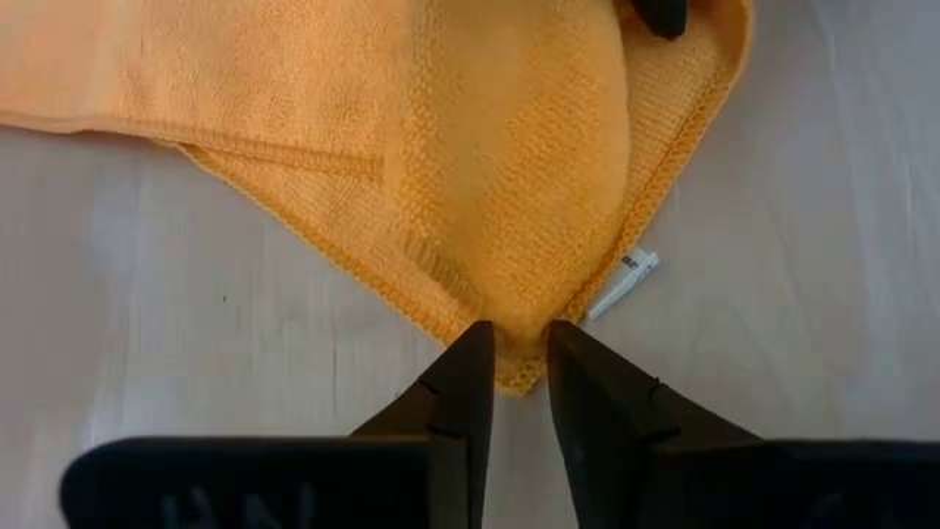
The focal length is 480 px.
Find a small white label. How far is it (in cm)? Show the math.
Location: (629, 279)
Edges: (587, 311), (651, 251)
Size in pixels = sqrt((651 - 587)^2 + (311 - 251)^2) = 88 px
Actual size: about 2.3 cm
Distance = focal length * actual size / size in pixels = 480 * 2.3 / 88 = 12.5 cm
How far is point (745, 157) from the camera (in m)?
0.124
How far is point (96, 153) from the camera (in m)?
0.185
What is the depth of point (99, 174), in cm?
18.2
